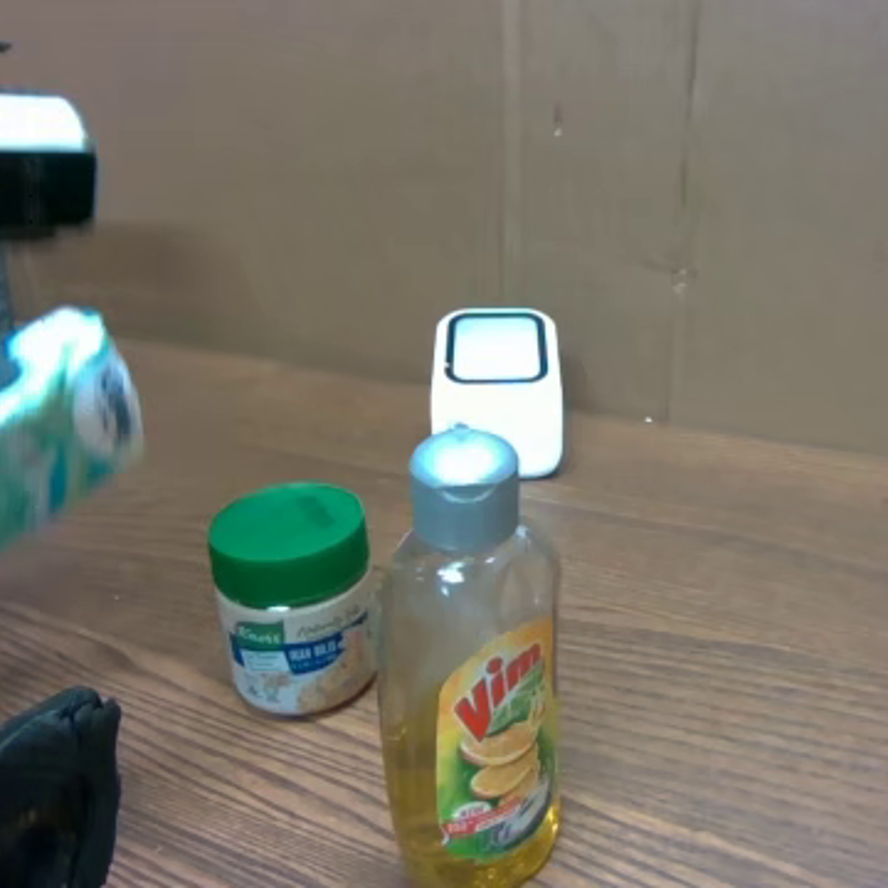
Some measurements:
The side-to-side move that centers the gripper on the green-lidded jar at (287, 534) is 4.3 in left.
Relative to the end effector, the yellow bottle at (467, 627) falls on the left.
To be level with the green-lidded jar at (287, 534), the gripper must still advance 8.5 in.
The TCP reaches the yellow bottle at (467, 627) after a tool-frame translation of 0.9 in left, 2.9 in down and 4.5 in forward.
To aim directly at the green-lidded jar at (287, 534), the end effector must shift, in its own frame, down.
